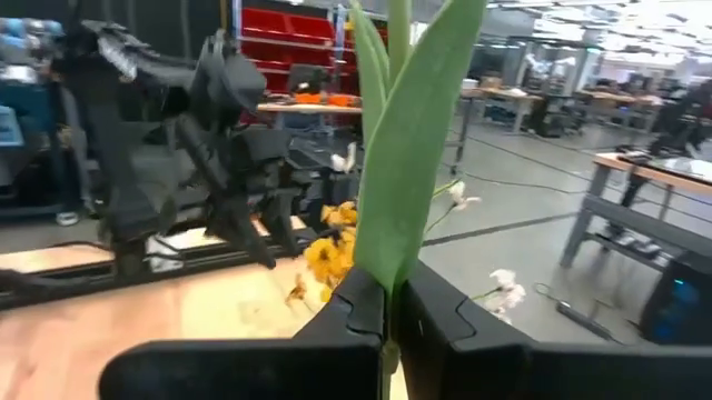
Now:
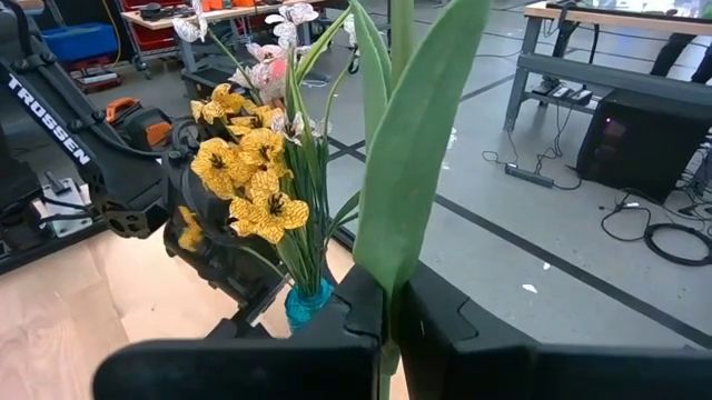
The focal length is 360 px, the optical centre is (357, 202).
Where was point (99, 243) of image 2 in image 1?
[181, 285]
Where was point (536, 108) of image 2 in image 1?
[598, 251]
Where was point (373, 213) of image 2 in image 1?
moved
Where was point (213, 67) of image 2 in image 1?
[297, 148]
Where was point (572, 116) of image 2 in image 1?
[637, 268]
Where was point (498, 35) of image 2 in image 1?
[564, 171]
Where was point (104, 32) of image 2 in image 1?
hidden
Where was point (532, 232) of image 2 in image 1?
hidden
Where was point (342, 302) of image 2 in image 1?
on the gripper
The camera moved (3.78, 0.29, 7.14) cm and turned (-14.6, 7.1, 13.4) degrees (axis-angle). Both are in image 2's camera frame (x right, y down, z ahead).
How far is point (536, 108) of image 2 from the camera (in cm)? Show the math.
Match in image 1: (598, 251)
Lens distortion: small
Corrected for the turn = (598, 251) rotated by (14.6, -7.1, -13.4) degrees = (536, 110)
Shift in y = 110 - 108 = 2 px, too small to triangulate
Depth by eye ~ 304.6 cm
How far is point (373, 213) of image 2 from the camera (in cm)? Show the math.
Match in image 1: it moved, so can't triangulate
Depth by eye ~ 8.5 cm
